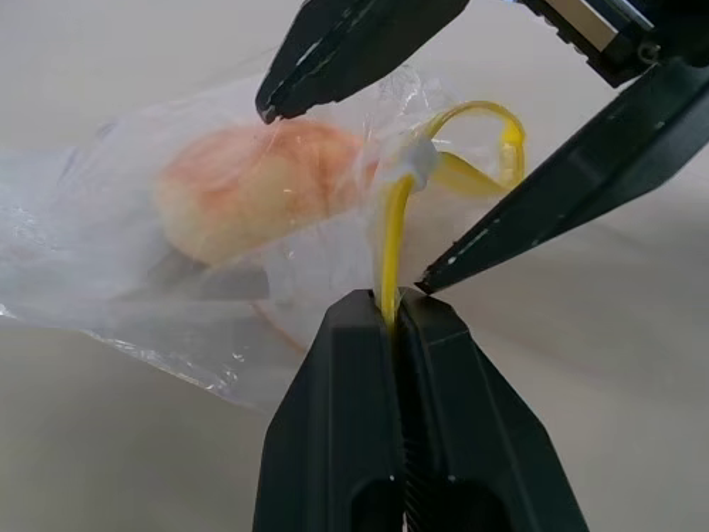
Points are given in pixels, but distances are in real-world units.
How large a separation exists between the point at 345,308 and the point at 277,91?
0.046 meters

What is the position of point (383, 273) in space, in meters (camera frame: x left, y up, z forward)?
(-0.004, -0.001, 0.086)

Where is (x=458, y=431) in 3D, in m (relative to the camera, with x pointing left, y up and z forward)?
(-0.012, -0.019, 0.064)

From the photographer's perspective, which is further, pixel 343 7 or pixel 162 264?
pixel 162 264

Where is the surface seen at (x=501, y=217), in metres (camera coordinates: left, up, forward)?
(-0.024, 0.008, 0.093)

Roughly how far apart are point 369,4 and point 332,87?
1.8 cm

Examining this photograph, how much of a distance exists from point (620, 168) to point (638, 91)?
1.6 cm

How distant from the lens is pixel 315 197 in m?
0.172

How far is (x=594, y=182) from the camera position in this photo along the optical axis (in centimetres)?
8.7

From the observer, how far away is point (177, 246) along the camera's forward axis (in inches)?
6.80

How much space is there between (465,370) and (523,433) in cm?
1.0

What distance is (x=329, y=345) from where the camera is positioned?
7.5 cm

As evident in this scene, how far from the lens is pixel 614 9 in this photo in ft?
0.359

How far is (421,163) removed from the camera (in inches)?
3.53

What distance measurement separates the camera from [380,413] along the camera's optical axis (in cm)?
6.5

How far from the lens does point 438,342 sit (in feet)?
0.245

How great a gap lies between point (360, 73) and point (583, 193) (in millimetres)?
51

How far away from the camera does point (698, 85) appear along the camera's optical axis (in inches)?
3.50
